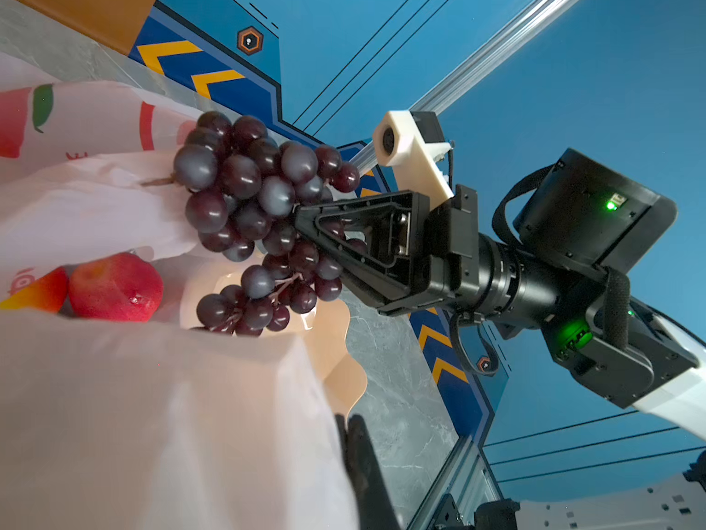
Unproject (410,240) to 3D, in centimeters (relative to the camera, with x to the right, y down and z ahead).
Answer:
(3.5, -1.4, 19.3)

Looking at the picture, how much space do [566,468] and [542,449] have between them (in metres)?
0.048

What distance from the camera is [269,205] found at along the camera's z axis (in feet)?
0.554

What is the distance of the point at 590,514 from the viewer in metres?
0.362

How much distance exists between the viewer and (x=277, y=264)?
195 millimetres

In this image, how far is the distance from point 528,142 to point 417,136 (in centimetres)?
61.9

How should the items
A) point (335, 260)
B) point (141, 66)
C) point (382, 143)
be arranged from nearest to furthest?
point (335, 260) → point (382, 143) → point (141, 66)

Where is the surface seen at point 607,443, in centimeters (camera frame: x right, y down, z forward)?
(49.9, 32.6, 62.2)

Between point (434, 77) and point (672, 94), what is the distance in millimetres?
455

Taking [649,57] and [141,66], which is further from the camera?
[649,57]

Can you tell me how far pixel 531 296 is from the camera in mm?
222

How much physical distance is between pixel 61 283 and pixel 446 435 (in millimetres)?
687

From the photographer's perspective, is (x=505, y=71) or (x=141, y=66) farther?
(x=505, y=71)

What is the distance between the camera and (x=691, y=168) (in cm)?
56.8

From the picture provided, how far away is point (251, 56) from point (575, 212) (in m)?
0.558

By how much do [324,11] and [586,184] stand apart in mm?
519

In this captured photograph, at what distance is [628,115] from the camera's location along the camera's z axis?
615 millimetres

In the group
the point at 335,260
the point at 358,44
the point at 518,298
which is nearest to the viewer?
the point at 335,260

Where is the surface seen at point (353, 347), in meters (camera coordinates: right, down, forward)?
(0.001, 0.135, 0.549)

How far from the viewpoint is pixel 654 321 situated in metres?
0.230

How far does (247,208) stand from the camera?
171mm

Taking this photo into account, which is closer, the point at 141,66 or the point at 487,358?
the point at 141,66

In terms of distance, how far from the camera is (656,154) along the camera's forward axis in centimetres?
59.3
